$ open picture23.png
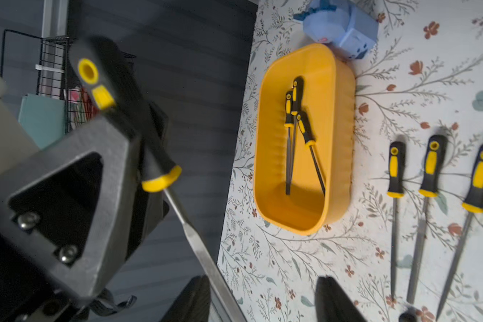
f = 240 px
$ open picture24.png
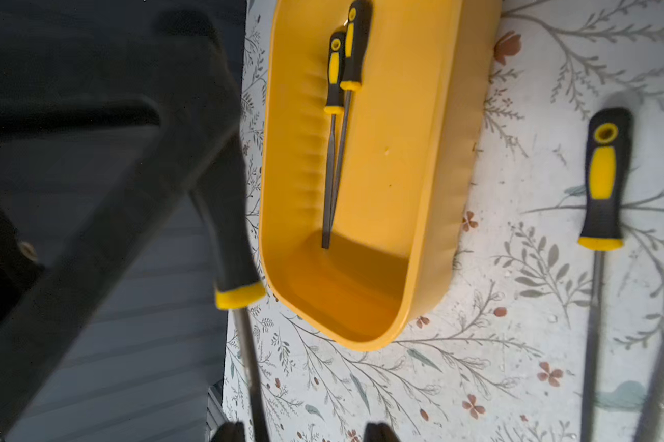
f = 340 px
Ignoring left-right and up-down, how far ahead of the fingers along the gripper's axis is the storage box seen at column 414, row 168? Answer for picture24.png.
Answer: approximately 19.0 centimetres
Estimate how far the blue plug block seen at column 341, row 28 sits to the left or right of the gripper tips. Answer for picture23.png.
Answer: right by 9.2 centimetres
